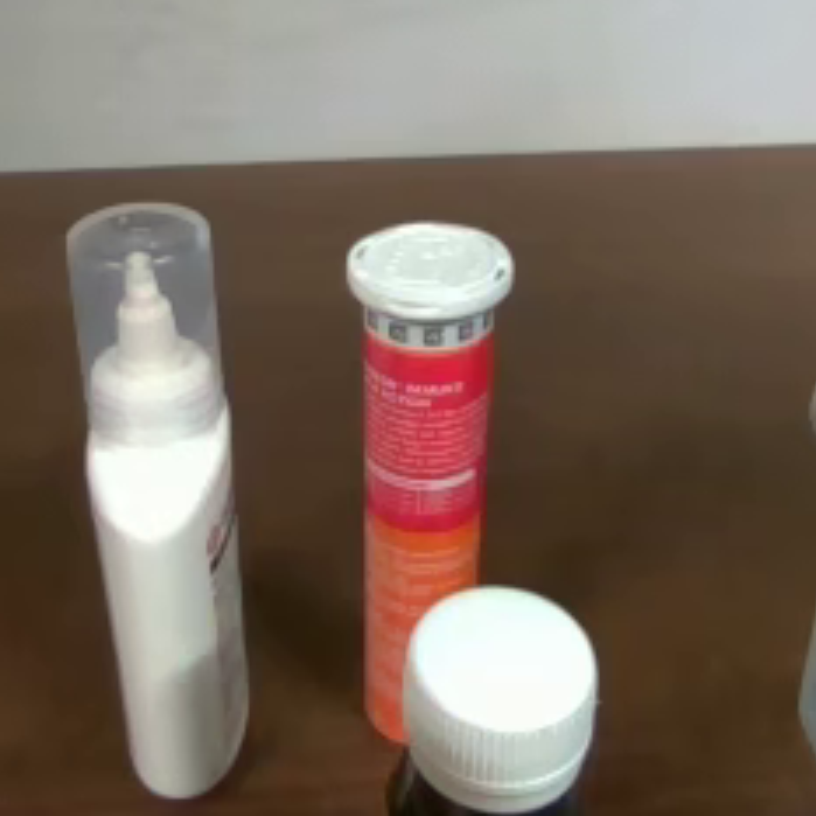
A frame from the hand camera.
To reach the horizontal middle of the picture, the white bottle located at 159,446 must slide right.
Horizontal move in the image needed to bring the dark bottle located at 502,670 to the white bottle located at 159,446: left.
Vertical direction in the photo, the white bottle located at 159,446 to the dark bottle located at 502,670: down.
